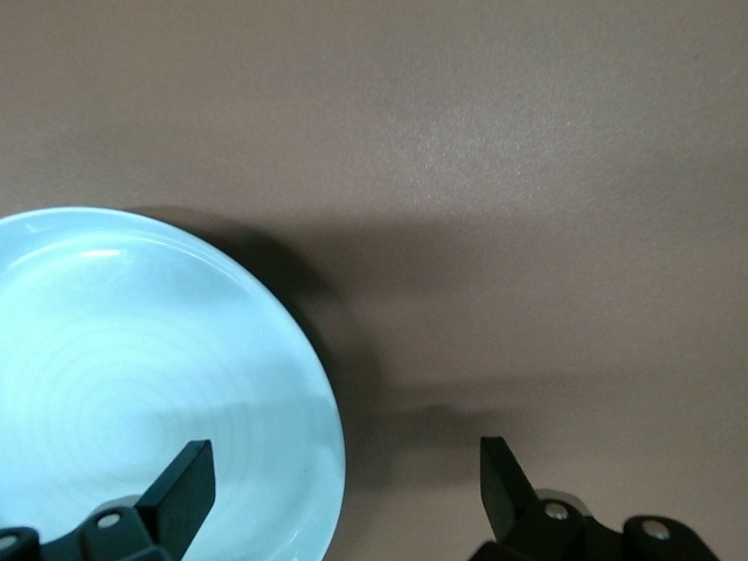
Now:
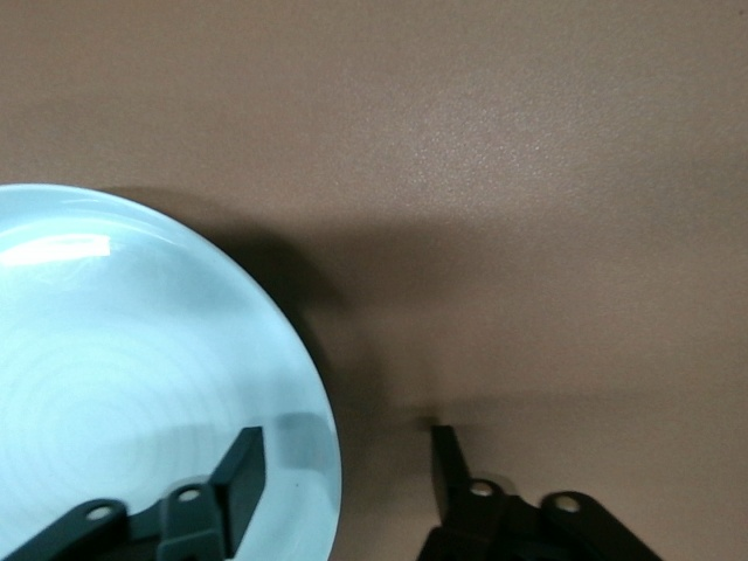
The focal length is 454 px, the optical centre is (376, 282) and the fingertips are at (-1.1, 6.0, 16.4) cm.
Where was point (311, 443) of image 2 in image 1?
[315, 424]
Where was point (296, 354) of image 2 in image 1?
[298, 344]
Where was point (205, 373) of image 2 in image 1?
[218, 363]
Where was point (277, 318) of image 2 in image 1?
[280, 313]
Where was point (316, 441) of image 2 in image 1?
[319, 421]
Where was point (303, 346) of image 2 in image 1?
[304, 337]
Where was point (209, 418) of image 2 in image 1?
[223, 402]
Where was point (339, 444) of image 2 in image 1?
[342, 424]
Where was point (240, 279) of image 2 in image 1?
[249, 282]
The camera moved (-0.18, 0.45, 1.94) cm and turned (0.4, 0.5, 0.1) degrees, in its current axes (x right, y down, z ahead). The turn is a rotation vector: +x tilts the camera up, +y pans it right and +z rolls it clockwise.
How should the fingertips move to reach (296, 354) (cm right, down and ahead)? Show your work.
In image 1: (298, 344)
Lens distortion: small
Without the rotation = (298, 344) rotated by (-0.4, -0.5, -0.1) degrees = (294, 347)
Shift in y = 347 - 354 = -7 px, too small to triangulate
Depth by eye ≈ 15.1 cm
Right of the camera = (x - centre x) * depth / focal length = (296 - 376) * 15.1 / 454 = -2.7 cm
Down from the camera = (y - centre y) * depth / focal length = (354 - 282) * 15.1 / 454 = 2.4 cm
Offset = (right, down, depth) - fingertips = (-2.7, 2.4, 15.1) - (-1.1, 6.0, 16.4) = (-1.6, -3.6, -1.3) cm
Between the fingers? no
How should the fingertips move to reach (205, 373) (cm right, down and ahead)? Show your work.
In image 1: (218, 363)
Lens distortion: small
Without the rotation = (218, 363) rotated by (-0.4, -0.5, -0.1) degrees = (213, 367)
Shift in x = 213 - 205 = 8 px, too small to triangulate
Depth by eye ≈ 15.9 cm
Right of the camera = (x - centre x) * depth / focal length = (205 - 376) * 15.9 / 454 = -6.0 cm
Down from the camera = (y - centre y) * depth / focal length = (373 - 282) * 15.9 / 454 = 3.2 cm
Offset = (right, down, depth) - fingertips = (-6.0, 3.2, 15.9) - (-1.1, 6.0, 16.4) = (-4.9, -2.8, -0.5) cm
Between the fingers? no
